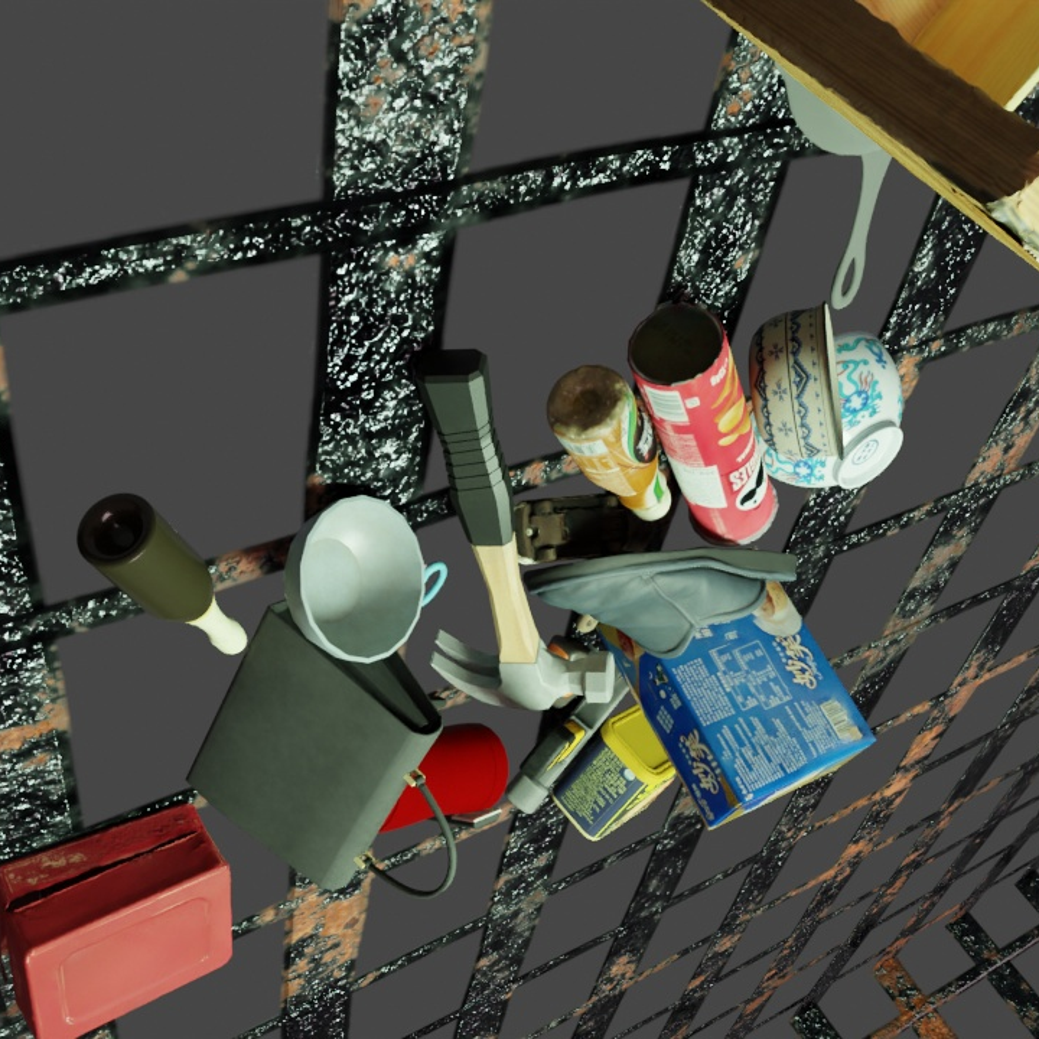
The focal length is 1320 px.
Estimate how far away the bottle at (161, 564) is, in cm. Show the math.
Edge pixels: (91, 506), (246, 648)
Physical size parallel to the image plane ≈ 12.7 cm
Size in the image = √((246 - 91)² + (648 - 506)²) = 210 px
Distance = focal length · physical size / size in the image = 1320 · 12.7 / 210 = 79.8 cm
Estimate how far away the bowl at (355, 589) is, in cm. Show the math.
Edge pixels: (360, 494), (360, 664)
Physical size parallel to the image plane ≈ 10.9 cm
Size in the image = 664 - 494 = 170 px
Distance = focal length · physical size / size in the image = 1320 · 10.9 / 170 = 84.6 cm
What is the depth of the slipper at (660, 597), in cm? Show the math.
Edge pixels: (527, 590), (796, 571)
Physical size parallel to the image plane ≈ 21.4 cm
Size in the image = √((796 - 527)² + (590 - 571)²) = 270 px
Distance = focal length · physical size / size in the image = 1320 · 21.4 / 270 = 104.6 cm
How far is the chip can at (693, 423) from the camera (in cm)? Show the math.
Edge pixels: (661, 304), (742, 545)
Physical size parallel to the image plane ≈ 18.6 cm
Size in the image = √((742 - 661)² + (545 - 304)²) = 254 px
Distance = focal length · physical size / size in the image = 1320 · 18.6 / 254 = 96.7 cm
